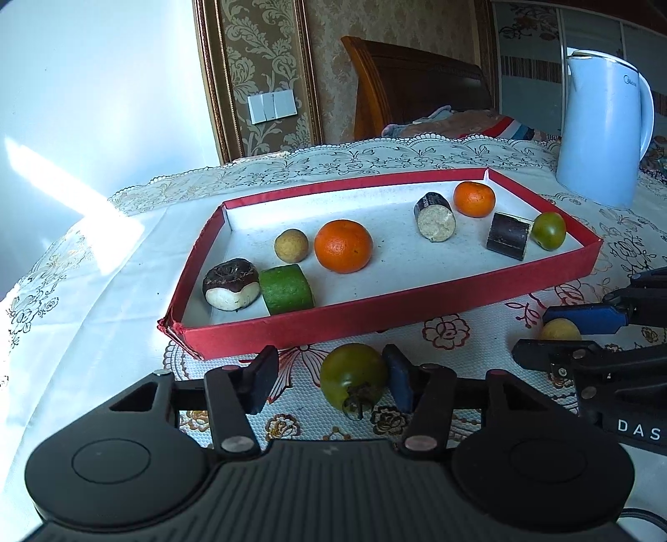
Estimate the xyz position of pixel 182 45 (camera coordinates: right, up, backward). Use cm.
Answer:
(-39.5, 62.4, -59.6)

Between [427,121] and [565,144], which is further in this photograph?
[427,121]

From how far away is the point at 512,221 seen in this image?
21.5 centimetres

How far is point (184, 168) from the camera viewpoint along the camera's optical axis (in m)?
0.78

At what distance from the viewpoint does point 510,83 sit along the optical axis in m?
2.56

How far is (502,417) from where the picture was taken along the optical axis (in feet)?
0.21

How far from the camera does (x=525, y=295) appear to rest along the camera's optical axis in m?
0.20

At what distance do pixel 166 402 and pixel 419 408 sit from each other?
6.8cm

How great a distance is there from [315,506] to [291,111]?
1050 mm

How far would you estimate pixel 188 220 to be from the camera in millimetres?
373

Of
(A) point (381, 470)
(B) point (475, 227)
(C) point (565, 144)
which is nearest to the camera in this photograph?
(A) point (381, 470)

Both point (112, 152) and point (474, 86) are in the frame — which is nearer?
point (112, 152)

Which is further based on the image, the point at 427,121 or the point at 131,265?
the point at 427,121

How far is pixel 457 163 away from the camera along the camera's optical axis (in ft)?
1.48

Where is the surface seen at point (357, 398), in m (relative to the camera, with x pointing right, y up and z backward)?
(0.012, -0.050, -0.123)

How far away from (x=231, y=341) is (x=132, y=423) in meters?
0.11

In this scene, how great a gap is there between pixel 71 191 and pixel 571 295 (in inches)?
38.36

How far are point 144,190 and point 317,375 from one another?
1.980 feet

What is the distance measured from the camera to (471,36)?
6.049 ft

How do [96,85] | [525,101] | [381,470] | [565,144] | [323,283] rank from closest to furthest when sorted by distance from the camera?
[381,470] → [323,283] → [565,144] → [96,85] → [525,101]

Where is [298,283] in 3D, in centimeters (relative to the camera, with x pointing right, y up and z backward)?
(-1.9, -0.4, -18.8)

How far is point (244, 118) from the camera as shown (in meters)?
0.81

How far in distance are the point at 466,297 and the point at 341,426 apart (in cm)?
10.7
